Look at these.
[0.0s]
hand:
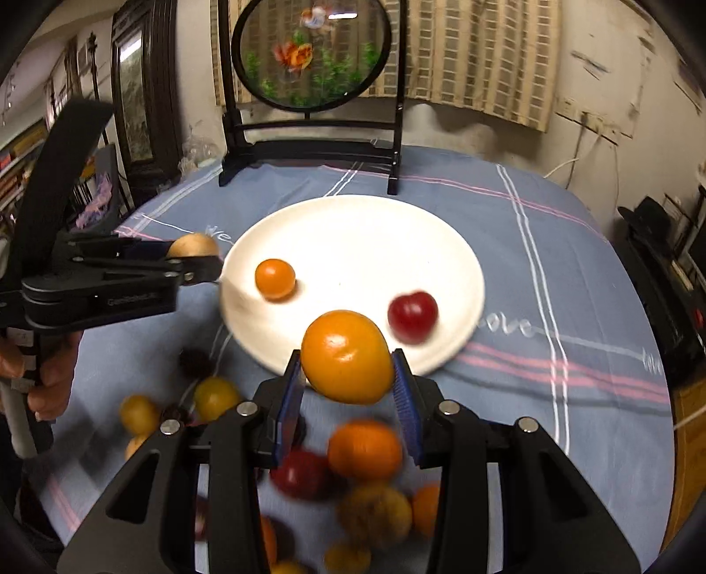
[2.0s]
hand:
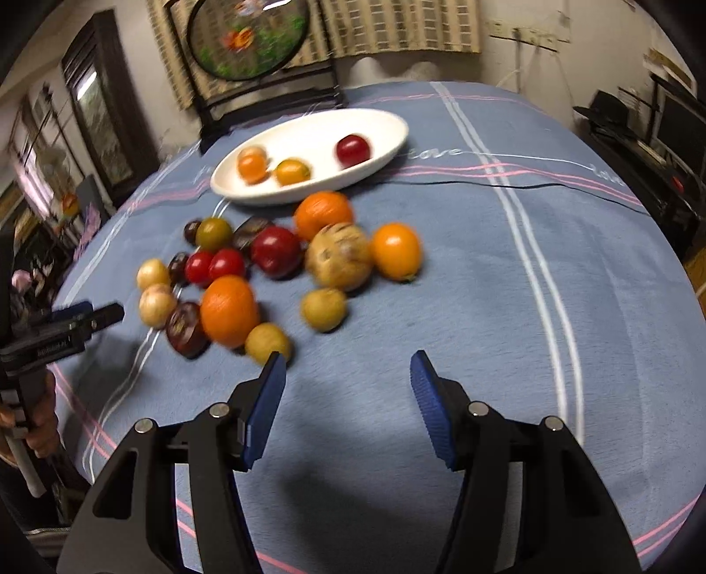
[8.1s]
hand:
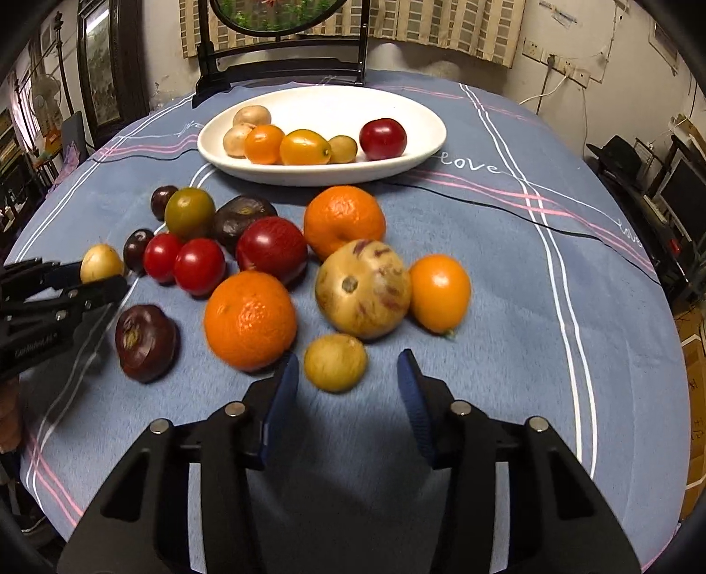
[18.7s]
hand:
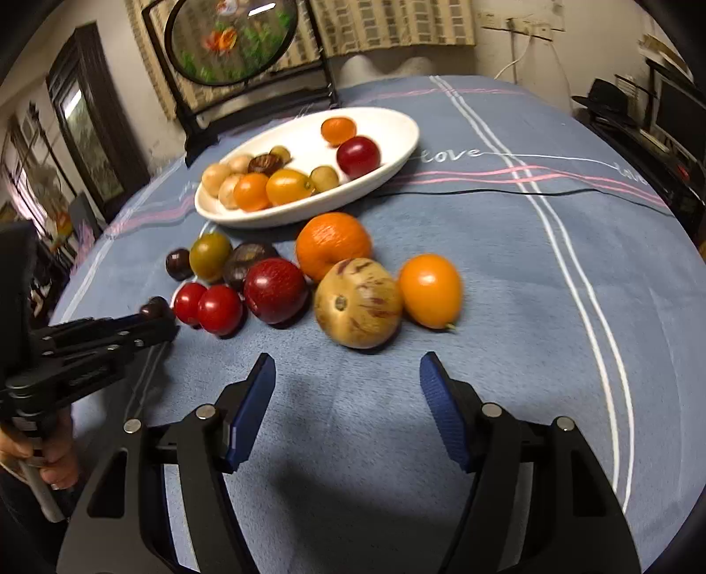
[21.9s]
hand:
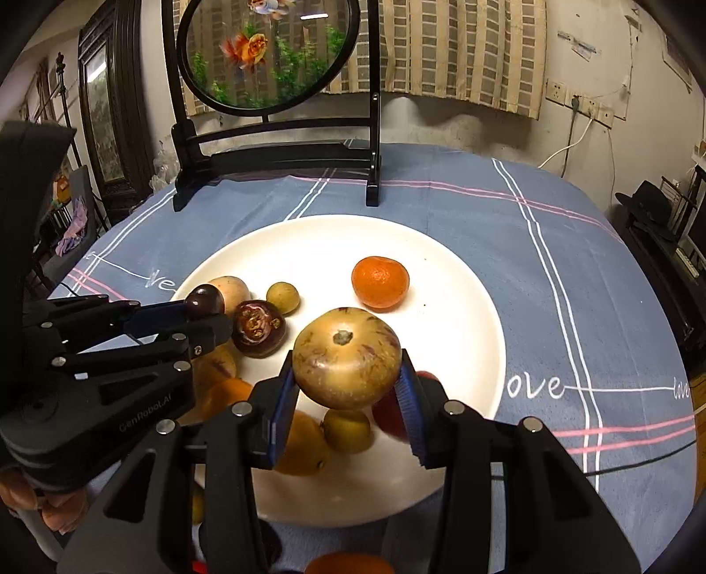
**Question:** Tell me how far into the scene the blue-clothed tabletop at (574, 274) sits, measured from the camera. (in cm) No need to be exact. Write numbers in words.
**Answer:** twenty-two centimetres

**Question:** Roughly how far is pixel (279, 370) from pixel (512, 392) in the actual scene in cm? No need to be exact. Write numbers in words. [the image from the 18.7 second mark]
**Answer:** twelve centimetres

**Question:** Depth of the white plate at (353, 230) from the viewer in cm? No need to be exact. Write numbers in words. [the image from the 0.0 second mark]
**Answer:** thirty-three centimetres

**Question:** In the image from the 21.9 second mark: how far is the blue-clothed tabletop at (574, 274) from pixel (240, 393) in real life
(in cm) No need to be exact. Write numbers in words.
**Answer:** thirty-three centimetres

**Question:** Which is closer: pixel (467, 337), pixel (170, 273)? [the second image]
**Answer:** pixel (467, 337)

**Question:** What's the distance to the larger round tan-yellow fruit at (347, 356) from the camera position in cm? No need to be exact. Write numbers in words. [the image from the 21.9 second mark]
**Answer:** ten centimetres

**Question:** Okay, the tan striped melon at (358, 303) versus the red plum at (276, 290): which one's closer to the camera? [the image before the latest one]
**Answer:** the tan striped melon

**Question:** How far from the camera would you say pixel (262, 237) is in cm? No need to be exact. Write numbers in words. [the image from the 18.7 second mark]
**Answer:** twenty-two centimetres

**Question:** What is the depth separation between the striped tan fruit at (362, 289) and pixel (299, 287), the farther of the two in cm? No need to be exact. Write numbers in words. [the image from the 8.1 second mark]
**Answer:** four centimetres

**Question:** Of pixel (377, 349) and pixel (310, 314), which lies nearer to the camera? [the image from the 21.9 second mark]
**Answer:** pixel (377, 349)

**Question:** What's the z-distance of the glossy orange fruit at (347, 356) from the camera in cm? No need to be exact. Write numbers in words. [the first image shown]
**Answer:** ten centimetres

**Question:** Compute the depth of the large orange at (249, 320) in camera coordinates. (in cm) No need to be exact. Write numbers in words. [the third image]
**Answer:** ten centimetres

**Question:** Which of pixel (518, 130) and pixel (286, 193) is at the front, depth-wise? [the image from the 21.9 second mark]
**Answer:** pixel (286, 193)

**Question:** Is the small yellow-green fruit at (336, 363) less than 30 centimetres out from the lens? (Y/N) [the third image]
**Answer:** Y

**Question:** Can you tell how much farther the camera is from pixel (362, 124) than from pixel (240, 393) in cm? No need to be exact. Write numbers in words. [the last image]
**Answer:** twenty centimetres

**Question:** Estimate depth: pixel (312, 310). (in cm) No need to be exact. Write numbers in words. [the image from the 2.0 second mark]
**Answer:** sixteen centimetres

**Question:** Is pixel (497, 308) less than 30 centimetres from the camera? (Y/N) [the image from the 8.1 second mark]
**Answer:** Y

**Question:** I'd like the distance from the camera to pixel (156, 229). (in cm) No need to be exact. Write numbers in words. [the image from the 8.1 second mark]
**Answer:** eighteen centimetres

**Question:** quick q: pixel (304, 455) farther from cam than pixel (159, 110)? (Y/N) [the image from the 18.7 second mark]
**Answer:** N

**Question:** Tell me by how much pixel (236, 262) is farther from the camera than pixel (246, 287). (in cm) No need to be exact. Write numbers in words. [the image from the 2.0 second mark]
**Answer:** four centimetres

